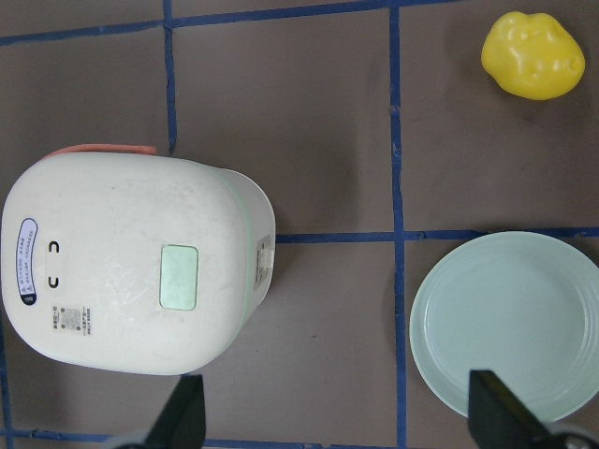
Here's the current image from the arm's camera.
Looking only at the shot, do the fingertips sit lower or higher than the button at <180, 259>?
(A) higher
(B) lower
B
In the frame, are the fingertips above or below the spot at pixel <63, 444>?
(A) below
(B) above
B
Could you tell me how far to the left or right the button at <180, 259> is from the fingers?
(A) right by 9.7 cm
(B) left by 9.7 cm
B
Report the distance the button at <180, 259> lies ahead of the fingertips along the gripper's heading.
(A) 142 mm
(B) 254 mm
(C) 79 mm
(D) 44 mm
A
